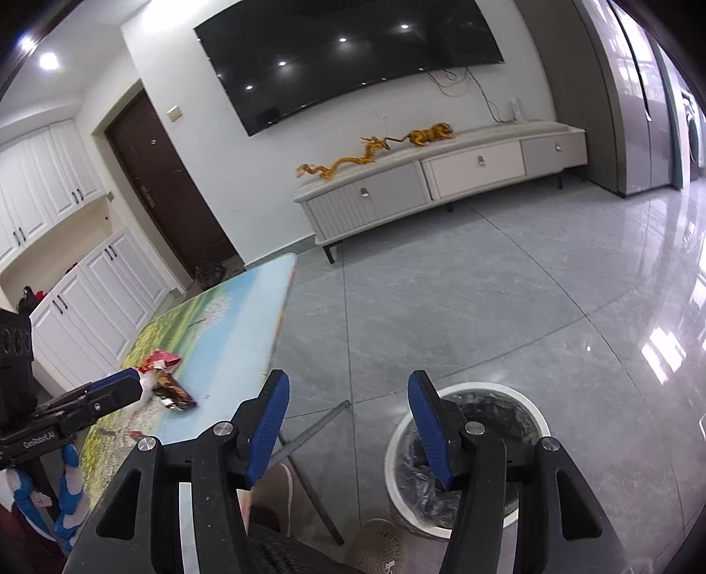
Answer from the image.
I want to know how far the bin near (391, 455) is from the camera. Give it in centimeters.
Depth: 36.2 centimeters.
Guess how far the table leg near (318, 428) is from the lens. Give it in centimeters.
About 54.5 centimeters from the camera.
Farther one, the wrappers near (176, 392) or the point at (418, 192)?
The farther one is the point at (418, 192).
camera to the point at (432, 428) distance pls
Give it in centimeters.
Looks like 8.4 centimeters.
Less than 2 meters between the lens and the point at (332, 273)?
Yes.
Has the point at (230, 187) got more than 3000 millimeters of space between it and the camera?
No.
